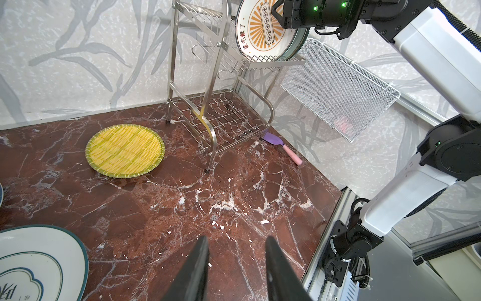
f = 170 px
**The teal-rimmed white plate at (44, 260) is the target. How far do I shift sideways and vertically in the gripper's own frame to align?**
331 millimeters to the left, 199 millimeters down

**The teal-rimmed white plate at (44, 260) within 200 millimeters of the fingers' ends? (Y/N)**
N

